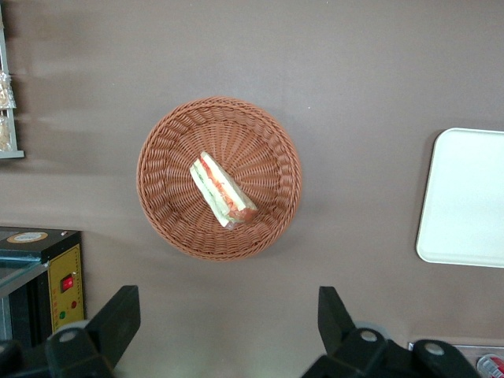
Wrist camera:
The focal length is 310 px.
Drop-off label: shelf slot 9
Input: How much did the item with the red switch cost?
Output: Can't tell from the photo.
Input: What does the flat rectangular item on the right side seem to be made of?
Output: It seems to be made of smooth white plastic.
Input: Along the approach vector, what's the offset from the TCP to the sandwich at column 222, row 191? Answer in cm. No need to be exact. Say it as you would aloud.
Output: Thirty-four centimetres.
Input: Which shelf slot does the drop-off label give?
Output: The label gives shelf slot 9.
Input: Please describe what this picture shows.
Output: A wrapped sandwich sits in a round woven basket on a grey surface, with a white tray to the right, a black and yellow appliance at the lower left, and dark gripper fingers along the bottom edge.
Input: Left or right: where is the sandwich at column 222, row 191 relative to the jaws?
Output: Left.
